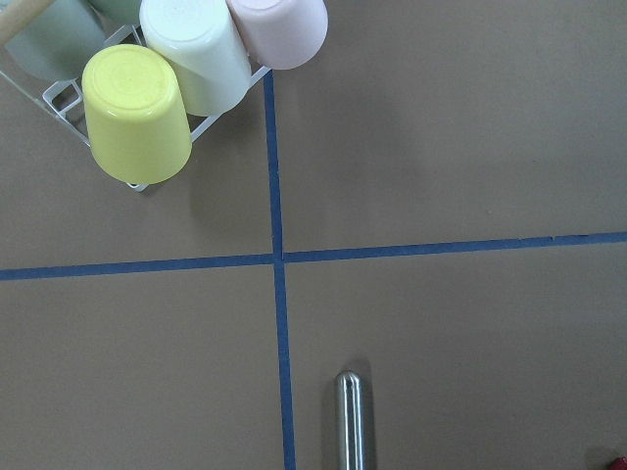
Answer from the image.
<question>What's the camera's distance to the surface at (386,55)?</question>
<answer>462 mm</answer>
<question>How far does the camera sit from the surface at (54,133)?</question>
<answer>439 mm</answer>
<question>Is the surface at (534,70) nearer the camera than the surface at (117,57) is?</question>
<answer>No</answer>
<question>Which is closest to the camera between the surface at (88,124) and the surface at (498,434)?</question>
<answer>The surface at (88,124)</answer>
